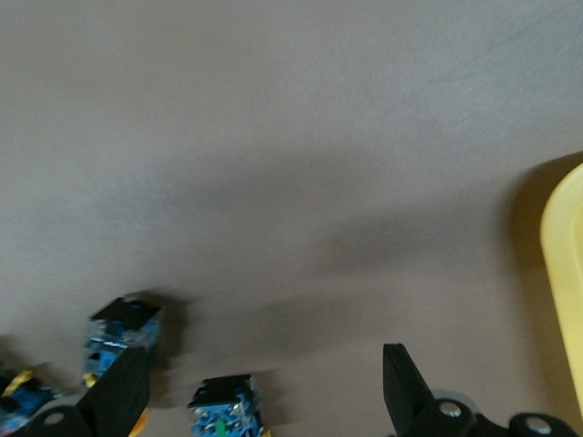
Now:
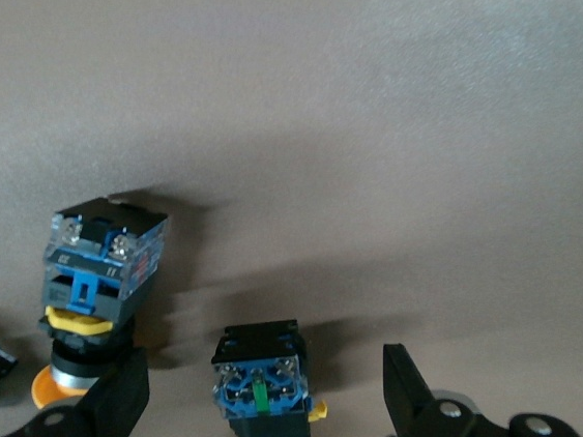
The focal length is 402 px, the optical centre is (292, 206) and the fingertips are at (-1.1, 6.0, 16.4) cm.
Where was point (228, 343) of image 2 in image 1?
[202, 392]
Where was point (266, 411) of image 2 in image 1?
out of view
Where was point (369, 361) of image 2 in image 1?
[302, 404]
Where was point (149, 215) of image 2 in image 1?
[148, 310]
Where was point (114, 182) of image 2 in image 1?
[127, 286]
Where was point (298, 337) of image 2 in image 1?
[248, 388]
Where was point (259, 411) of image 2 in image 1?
out of view
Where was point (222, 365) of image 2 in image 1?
[195, 408]
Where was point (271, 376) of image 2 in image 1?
[226, 416]
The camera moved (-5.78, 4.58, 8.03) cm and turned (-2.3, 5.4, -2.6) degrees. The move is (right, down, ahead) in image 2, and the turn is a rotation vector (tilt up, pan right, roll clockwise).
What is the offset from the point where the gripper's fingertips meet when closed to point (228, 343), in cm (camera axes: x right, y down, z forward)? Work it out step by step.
Match in image 1: (202, 392)
Lens distortion: small
With the camera's turn undone = (202, 392) rotated by (2.3, -5.4, 2.6) degrees = (155, 372)
Disparity in x = 155 - 228 = -73 px
Pixels from centre = 155 - 292 = -137 px
Depth = (focal length × move right - pixels from centre × move ahead) / disparity = (402 × (-5.78) - (-137) × 8.03) / (-73) = (-2323.56 - (-1100.11)) / (-73) = -1223.45 / (-73) = 16.8 cm
Right of the camera = (x - centre x) × depth / focal length = (228 - 292) × 16.8 / 402 = -2.7 cm
Down from the camera = (y - centre y) × depth / focal length = (343 - 206) × 16.8 / 402 = 5.7 cm
Offset = (right, down, depth) - fingertips = (-2.7, 5.7, 16.8) - (-1.1, 6.0, 16.4) = (-1.6, -0.3, 0.4) cm
Is that point where the fingertips would close? yes
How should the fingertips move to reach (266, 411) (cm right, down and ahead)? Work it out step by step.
Match in image 1: out of view, so can't triangulate
Estimated depth ≈ 15.1 cm
Right of the camera = (x - centre x) × depth / focal length = (266 - 292) × 15.1 / 402 = -1.0 cm
Down from the camera = (y - centre y) × depth / focal length = (411 - 206) × 15.1 / 402 = 7.7 cm
Offset = (right, down, depth) - fingertips = (-1.0, 7.7, 15.1) - (-1.1, 6.0, 16.4) = (0.1, 1.7, -1.3) cm
Is that point where the fingertips would close? maybe
